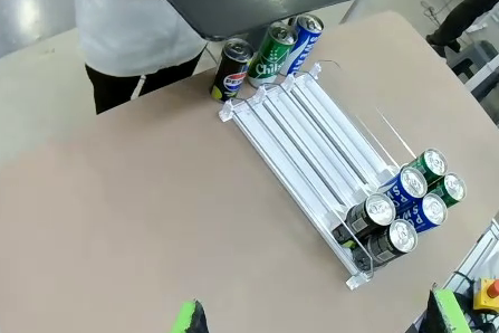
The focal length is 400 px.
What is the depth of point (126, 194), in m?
0.576
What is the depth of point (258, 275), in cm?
60.6
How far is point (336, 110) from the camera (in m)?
0.798
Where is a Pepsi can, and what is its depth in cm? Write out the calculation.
Position in the image: (426, 213)
Edges: (416, 202), (434, 226)
Apparent span = sqrt((434 - 416)^2 + (226 - 202)^2) = 30 px
Physical span ≈ 4.5 cm
Distance from the camera = focal length * physical span / apparent span = 400 * 4.5 / 30 = 60.0 cm
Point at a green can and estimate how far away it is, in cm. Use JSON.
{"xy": [280, 38], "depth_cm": 65.2}
